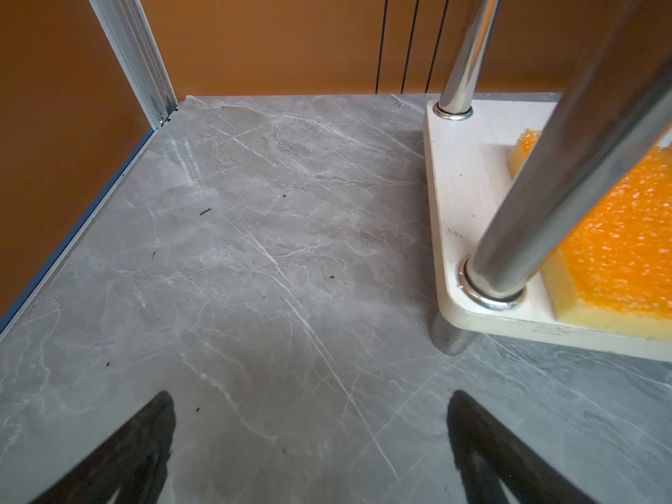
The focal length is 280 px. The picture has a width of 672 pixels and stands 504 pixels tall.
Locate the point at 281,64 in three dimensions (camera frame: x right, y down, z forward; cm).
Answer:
(-8.2, -25.8, 40.5)

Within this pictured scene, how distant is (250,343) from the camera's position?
0.19 m

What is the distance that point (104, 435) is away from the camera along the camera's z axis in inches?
6.16

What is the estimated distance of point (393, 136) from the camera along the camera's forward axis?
34.0 centimetres

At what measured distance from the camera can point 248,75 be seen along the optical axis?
1.364ft

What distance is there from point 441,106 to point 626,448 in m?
0.23

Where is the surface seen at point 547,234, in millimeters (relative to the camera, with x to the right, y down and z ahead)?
(74, -6, 106)

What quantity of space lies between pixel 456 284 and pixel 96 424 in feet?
0.72

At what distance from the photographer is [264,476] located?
150mm

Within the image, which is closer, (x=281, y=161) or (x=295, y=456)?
(x=295, y=456)

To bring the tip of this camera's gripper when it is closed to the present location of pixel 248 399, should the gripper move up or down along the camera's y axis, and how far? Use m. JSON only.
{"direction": "down", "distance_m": 0.036}

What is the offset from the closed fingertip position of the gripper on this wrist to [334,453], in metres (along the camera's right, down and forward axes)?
(0.008, 0.054, 0.063)

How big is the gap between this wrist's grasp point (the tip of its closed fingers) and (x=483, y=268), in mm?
92

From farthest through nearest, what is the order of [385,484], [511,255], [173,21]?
[173,21], [385,484], [511,255]

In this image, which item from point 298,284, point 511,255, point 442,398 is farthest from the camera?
point 298,284

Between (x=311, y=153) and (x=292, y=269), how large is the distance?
0.15m

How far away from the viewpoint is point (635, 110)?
7.3 centimetres

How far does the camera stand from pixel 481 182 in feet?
0.62

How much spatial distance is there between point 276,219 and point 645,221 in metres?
0.23

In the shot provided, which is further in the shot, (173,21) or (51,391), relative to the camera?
(173,21)

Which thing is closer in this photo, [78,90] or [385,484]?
[385,484]

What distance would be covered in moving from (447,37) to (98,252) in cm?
46.8

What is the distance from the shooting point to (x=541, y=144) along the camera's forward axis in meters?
0.09

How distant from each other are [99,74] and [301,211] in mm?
325

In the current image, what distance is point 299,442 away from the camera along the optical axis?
16.0 centimetres

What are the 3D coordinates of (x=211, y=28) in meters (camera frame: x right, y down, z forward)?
(-0.172, -0.289, 0.372)

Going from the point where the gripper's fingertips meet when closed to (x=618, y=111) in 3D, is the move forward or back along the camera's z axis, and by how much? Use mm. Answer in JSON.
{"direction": "back", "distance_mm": 19}
